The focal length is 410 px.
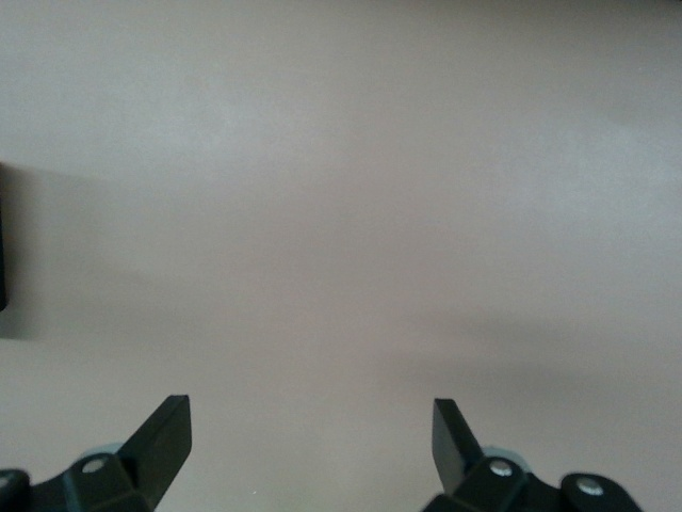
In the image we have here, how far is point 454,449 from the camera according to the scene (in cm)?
11.8

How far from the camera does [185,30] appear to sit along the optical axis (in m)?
0.55

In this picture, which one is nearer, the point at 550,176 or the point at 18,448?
the point at 550,176

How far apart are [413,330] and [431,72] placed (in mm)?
353

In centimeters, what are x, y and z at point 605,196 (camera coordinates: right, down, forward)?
(35.7, -8.3, 55.6)

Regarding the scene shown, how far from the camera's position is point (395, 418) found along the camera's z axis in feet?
2.01

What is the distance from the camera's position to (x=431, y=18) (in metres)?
0.53

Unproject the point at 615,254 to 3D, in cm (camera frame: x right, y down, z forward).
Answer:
(37.6, -0.5, 56.6)

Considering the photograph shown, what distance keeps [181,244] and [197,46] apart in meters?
0.27

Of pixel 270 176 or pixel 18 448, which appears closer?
pixel 270 176

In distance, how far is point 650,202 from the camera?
0.56 m

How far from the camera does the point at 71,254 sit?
1.957ft

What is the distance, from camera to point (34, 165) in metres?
0.58

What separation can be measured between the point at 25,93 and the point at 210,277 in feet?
1.18

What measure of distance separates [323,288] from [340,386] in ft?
0.49

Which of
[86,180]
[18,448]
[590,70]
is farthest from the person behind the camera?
[18,448]

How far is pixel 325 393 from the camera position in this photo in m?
0.61

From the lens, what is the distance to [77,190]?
0.58m

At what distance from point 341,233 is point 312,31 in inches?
10.63

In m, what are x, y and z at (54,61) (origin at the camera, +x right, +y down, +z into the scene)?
(-0.396, -0.269, 0.560)

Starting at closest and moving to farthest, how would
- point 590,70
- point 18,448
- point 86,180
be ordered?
point 590,70, point 86,180, point 18,448

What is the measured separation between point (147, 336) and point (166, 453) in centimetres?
53.8
